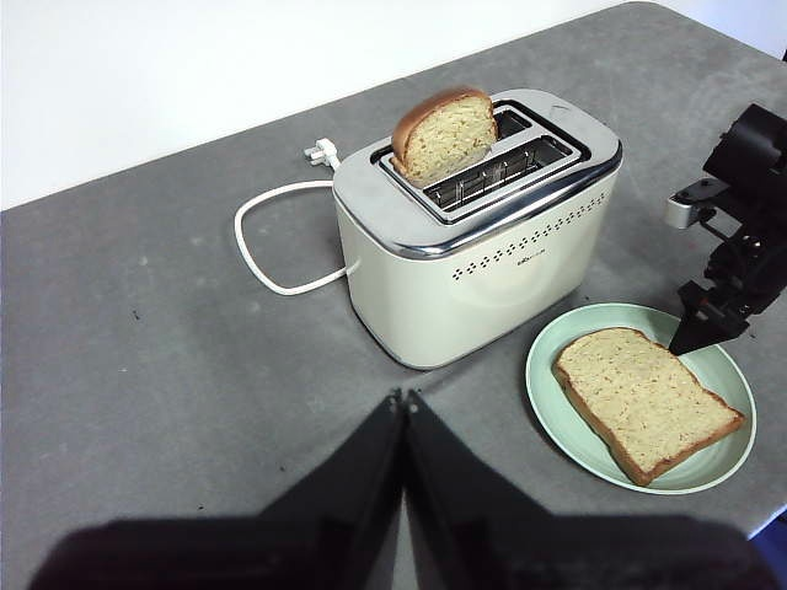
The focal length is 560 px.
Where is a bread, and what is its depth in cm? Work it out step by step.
Position in the image: (643, 402)
Opposite edges: (597, 332), (691, 454)
Apparent size = √((691 − 597)² + (454 − 332)²) = 154 px
Real size ≈ 13.4 cm
Distance from the camera = focal length × real size / apparent size = 560 × 13.4 / 154 = 48.7 cm
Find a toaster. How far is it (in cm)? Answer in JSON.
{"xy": [455, 258], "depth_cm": 43.0}
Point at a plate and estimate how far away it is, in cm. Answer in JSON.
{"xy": [717, 371], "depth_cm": 53.5}
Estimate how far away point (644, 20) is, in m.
1.039
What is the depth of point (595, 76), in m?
0.914
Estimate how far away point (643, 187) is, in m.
0.730
